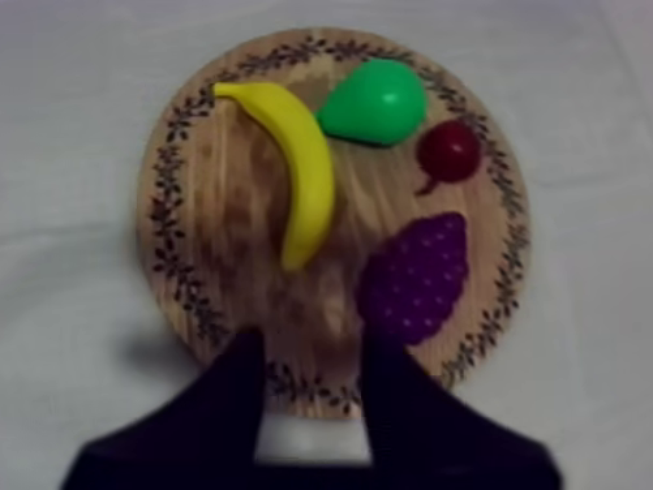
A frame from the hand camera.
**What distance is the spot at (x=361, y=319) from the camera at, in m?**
approx. 0.350 m

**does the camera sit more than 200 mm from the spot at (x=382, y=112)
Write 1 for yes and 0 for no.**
1

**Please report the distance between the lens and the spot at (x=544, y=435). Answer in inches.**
approx. 14.6 in

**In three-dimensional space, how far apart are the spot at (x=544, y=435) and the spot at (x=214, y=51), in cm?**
approx. 41.2 cm

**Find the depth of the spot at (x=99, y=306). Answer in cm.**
approx. 32.2 cm

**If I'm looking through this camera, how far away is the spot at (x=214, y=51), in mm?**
approx. 375 mm

